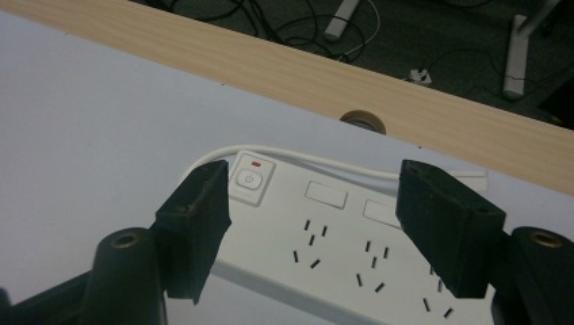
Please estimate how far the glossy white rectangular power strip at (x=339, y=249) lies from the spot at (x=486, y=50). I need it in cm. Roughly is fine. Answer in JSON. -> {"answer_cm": 135}
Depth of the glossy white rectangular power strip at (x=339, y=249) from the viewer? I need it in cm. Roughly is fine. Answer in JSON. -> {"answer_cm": 20}
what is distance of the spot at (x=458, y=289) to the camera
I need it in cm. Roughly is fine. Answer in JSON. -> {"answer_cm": 7}
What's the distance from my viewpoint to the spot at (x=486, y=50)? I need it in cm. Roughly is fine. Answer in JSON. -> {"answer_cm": 118}
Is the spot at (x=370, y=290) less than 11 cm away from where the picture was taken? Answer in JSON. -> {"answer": false}
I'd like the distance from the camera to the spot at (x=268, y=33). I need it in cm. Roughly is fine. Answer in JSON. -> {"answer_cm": 122}
